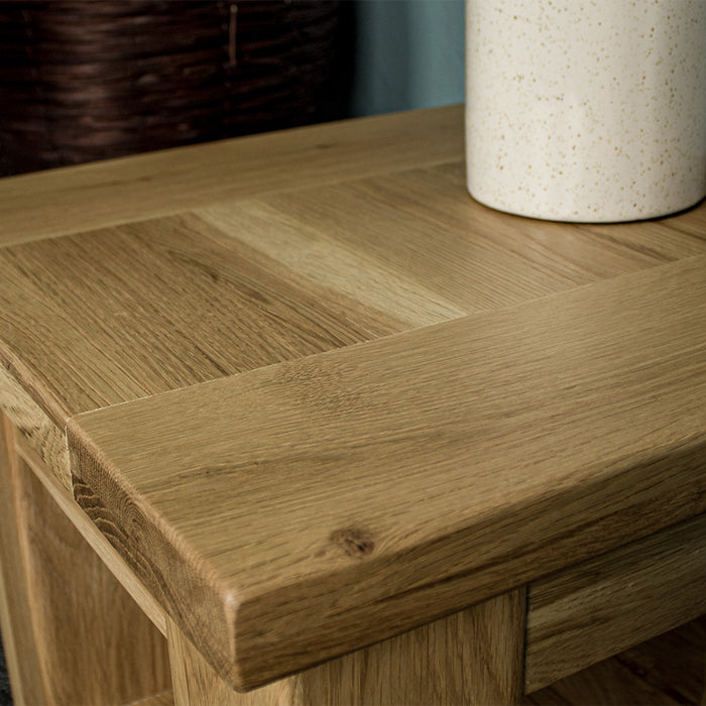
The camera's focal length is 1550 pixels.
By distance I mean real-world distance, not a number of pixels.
Going straight from the spot at pixel x=501, y=462 to the spot at pixel x=384, y=270 covers 15 centimetres.
The distance from the camera to the wooden table leg at x=388, y=665 is 43 centimetres.
As the crow flies, the wooden table leg at x=388, y=665 to the wooden plank at x=92, y=536 is 18 centimetres.
